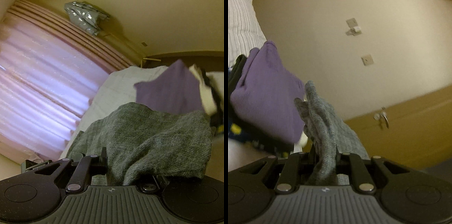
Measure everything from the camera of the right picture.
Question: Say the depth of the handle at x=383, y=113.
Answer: The depth is 127.9cm.

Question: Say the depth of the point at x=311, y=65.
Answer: The depth is 133.1cm.

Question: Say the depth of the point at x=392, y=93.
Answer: The depth is 133.1cm.

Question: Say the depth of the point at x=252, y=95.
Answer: The depth is 25.4cm.

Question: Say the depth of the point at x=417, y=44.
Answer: The depth is 113.2cm.

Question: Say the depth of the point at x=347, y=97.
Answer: The depth is 139.7cm.

